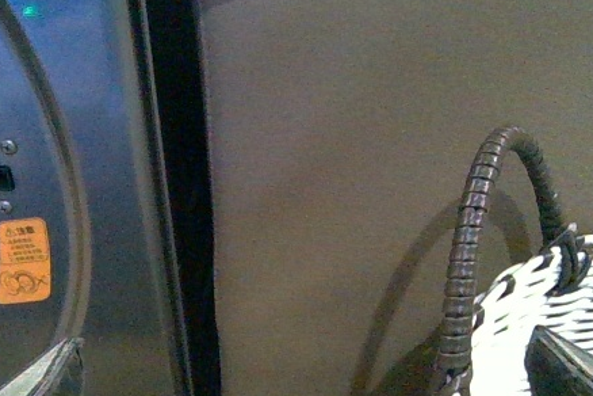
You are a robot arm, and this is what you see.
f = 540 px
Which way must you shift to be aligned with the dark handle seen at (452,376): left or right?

right

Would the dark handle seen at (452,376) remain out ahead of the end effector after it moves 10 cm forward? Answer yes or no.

no

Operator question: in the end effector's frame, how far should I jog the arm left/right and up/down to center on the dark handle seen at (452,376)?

right: 7.1 cm, down: 8.5 cm

